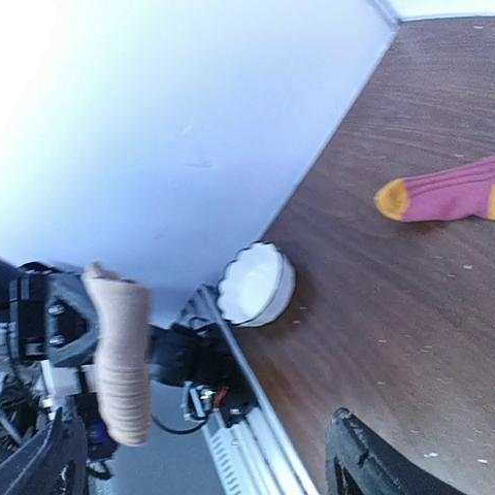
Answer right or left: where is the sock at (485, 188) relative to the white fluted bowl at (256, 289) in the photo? right
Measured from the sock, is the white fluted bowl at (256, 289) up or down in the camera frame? down
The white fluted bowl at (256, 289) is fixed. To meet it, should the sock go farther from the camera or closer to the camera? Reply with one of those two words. farther
